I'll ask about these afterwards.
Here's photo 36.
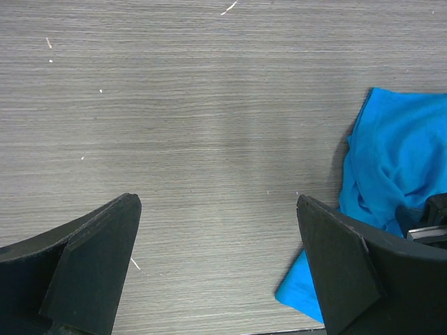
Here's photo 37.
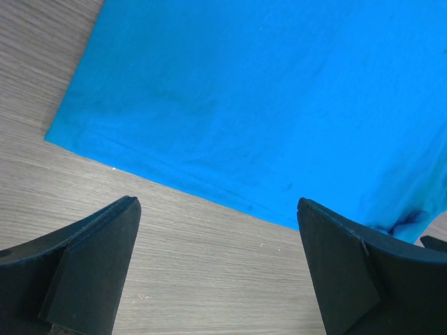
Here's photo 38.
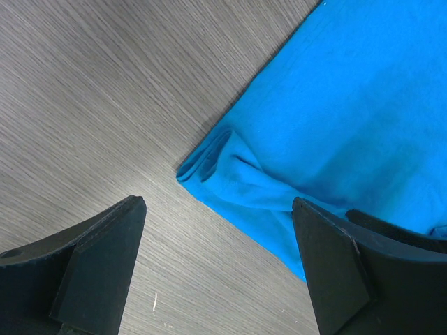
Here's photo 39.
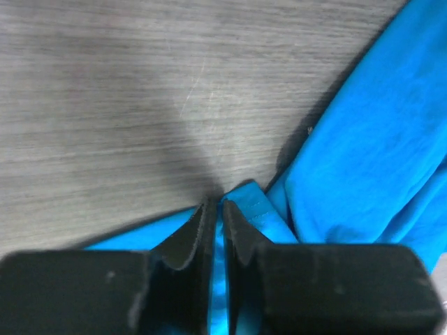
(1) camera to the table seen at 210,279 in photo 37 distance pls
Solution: Looks like 33.1 cm.
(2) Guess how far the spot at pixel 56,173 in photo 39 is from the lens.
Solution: The depth is 11.3 cm.
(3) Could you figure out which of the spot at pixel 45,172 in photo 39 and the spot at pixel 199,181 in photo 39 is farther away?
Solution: The spot at pixel 199,181 in photo 39 is further.
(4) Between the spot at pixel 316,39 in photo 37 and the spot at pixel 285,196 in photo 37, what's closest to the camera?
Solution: The spot at pixel 316,39 in photo 37 is nearer the lens.
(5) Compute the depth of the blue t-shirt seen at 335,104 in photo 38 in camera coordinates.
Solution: 27.6 cm.
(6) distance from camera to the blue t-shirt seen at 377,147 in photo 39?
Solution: 14.6 cm, roughly.
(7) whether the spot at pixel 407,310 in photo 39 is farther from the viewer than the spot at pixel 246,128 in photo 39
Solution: No
